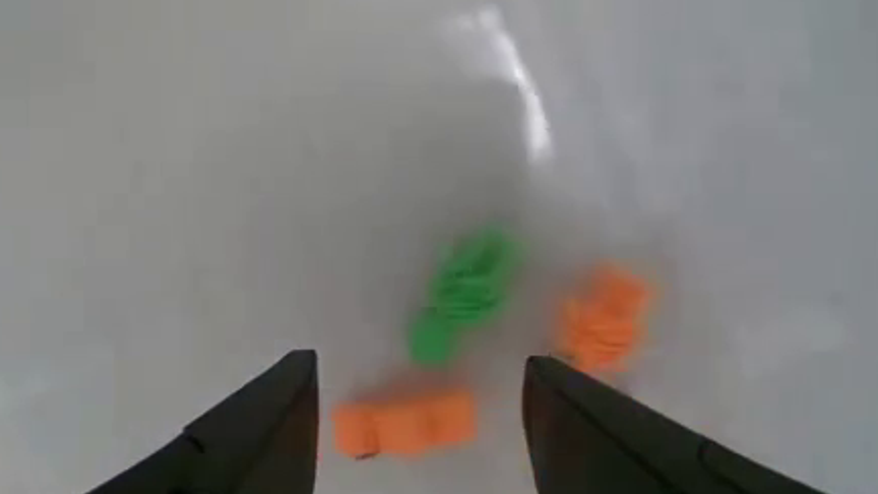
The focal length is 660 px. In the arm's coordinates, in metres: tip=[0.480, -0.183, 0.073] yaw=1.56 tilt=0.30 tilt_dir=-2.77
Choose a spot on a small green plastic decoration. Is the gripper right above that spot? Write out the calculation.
Small green plastic decoration: at (474, 275)
Spot straight below the gripper: (427, 323)
Offset right in the image ≈ 0.011 m
Offset up in the image ≈ 0.013 m
Image right, in the arm's axes = (cos(yaw), sin(yaw)) = (cos(1.56), sin(1.56)) = (0.011, 1.000)
Image up, in the arm's axes = (-sin(yaw), cos(yaw)) = (-1.000, 0.011)
Move = offset right · image right + offset up · image up = 0.011 · (0.011, 1.000) + 0.013 · (-1.000, 0.011) = (-0.013, 0.011) m
Target = tip + move = (0.480, -0.183) + (-0.013, 0.011) = (0.467, -0.172) m
Distance to move = √((-0.013)² + 0.011²) = 0.017 m
Lined up (within 0.02 m)? 0.017 < 0.02, so yes
